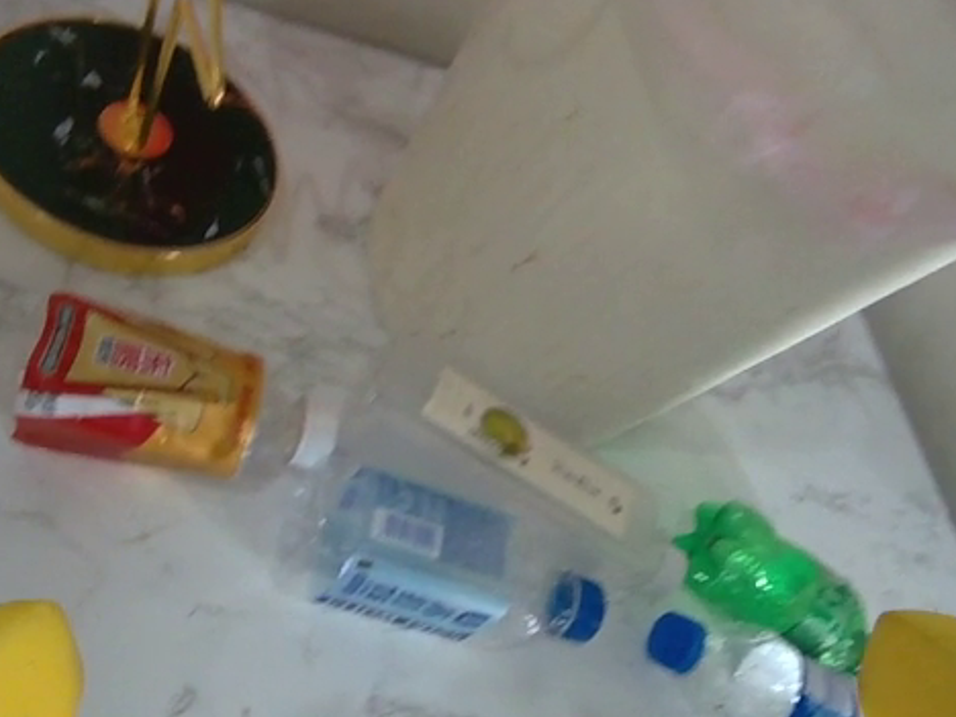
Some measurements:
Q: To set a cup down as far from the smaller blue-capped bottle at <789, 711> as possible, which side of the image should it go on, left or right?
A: left
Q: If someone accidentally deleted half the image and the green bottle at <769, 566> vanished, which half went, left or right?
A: right
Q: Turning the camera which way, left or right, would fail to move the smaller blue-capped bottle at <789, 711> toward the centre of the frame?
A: left
